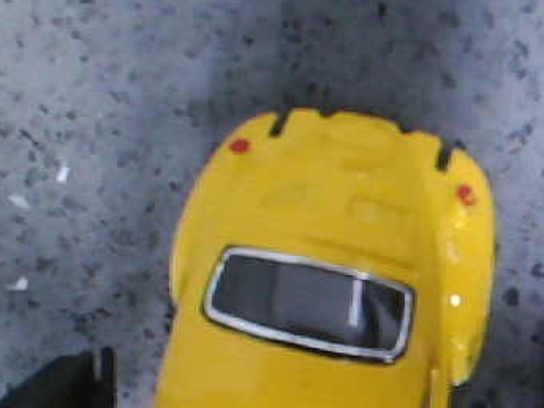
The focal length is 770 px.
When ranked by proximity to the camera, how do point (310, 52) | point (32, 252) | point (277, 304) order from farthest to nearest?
point (32, 252)
point (310, 52)
point (277, 304)

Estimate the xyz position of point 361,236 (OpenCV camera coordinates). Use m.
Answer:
(0.011, 0.004, 0.097)

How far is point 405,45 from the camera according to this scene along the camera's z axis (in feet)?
0.382

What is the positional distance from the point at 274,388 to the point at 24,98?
0.239 feet

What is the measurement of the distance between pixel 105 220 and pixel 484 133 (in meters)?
0.066

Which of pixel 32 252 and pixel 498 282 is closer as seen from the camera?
pixel 498 282

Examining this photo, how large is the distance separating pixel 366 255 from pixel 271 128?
26mm

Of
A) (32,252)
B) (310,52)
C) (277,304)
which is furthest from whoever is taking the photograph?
(32,252)

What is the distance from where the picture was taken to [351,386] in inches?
3.64

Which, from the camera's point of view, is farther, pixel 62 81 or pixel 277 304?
pixel 62 81

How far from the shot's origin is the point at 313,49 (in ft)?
0.395

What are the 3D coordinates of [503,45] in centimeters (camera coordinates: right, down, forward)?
(3.4, -2.3, 11.2)

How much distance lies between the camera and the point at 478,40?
0.371ft

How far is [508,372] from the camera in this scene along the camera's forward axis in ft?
0.406

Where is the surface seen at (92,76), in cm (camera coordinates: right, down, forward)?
(-3.0, -2.1, 13.2)

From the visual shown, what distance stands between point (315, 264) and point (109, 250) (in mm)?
55

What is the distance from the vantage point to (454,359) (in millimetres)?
104

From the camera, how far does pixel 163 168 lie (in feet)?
0.435

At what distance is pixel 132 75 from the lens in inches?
5.12

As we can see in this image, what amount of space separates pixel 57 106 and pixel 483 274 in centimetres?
7.7

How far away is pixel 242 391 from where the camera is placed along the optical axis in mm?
94

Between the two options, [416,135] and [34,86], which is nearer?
[416,135]

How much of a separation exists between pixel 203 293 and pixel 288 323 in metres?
0.012
